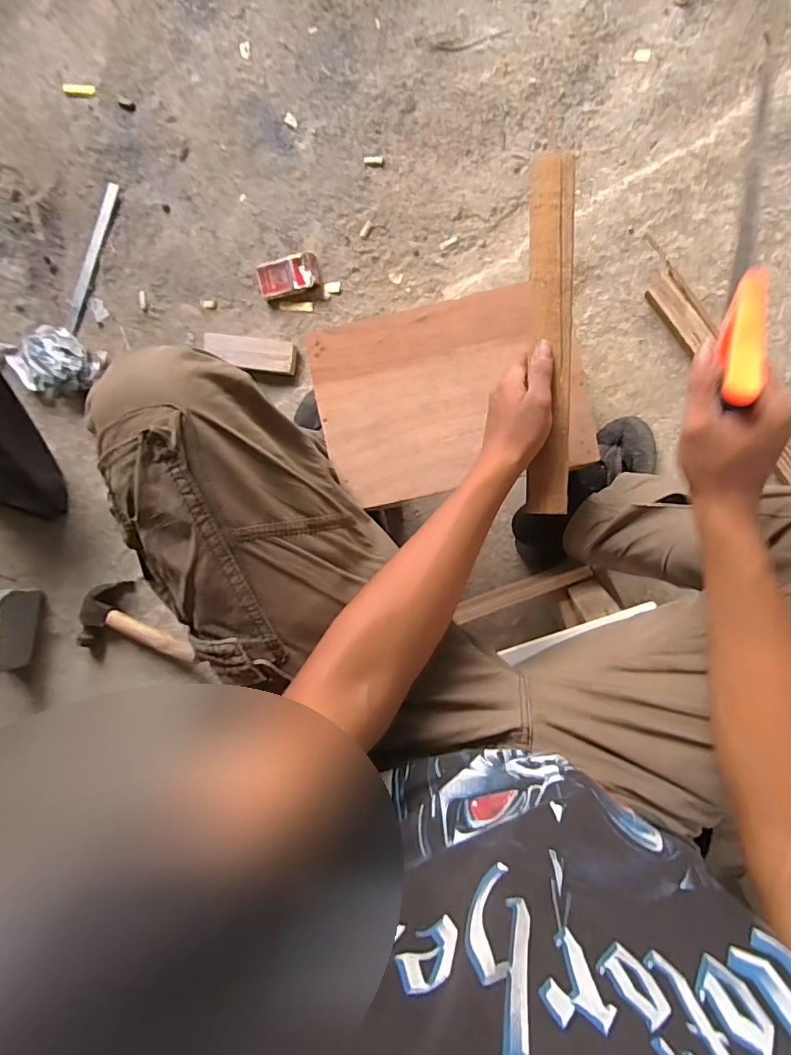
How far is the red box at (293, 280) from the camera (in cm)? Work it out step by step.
Opposite edges: (258, 285), (319, 269)
True span ≈ 10.5 cm
Span in the image = √((319 − 258)² + (285 − 269)²) = 63 px
Focal length ≈ 510 px
Depth = focal length × true span ÷ span in the image = 510 × 10.5 ÷ 63 = 85.0 cm
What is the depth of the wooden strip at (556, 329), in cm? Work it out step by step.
Opposite edges: (552, 151), (549, 514)
True span ≈ 35.3 cm
Span in the image = √((552 − 549)² + (514 − 151)²) = 363 px
Depth = focal length × true span ÷ span in the image = 510 × 35.3 ÷ 363 = 49.6 cm
